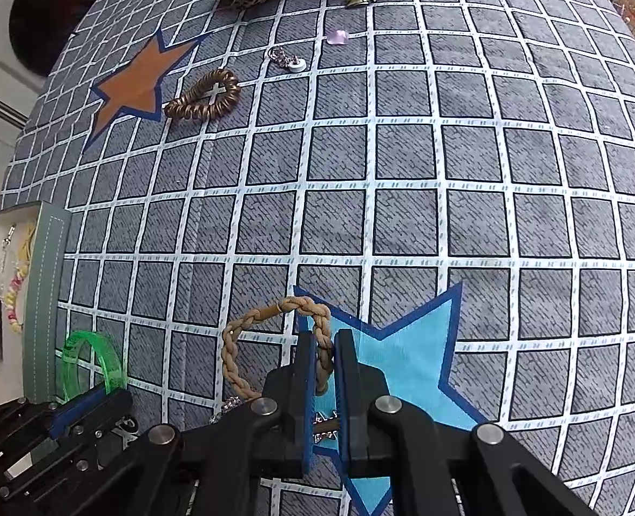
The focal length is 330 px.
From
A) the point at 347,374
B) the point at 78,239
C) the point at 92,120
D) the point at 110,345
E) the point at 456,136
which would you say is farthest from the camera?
the point at 92,120

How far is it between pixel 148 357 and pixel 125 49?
348 millimetres

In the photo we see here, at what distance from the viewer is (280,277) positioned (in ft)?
0.601

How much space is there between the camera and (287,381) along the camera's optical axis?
0.284 feet

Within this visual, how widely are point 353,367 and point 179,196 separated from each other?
0.572 feet

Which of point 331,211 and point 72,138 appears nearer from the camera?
point 331,211

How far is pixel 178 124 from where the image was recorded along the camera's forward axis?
230 mm

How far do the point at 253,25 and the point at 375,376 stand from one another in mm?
290

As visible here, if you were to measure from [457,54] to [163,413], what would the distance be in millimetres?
314

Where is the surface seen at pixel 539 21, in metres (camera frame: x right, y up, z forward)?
(0.185, 0.199, 0.177)

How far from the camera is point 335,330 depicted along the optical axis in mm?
170

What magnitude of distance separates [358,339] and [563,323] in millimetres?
114

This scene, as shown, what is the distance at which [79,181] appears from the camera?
25.0cm

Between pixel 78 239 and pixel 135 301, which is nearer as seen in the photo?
pixel 135 301

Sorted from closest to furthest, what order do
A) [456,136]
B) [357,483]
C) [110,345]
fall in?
1. [357,483]
2. [456,136]
3. [110,345]

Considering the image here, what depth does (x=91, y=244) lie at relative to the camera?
22.8 centimetres

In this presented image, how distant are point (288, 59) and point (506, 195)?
177 millimetres

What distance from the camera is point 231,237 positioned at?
0.641ft

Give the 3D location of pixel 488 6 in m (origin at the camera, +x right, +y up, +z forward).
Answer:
(0.142, 0.210, 0.190)

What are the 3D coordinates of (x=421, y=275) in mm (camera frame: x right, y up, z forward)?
(53, -9, 165)

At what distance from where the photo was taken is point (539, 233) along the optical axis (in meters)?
0.154

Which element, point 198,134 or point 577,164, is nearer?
point 577,164

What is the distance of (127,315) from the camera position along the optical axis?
0.668 feet
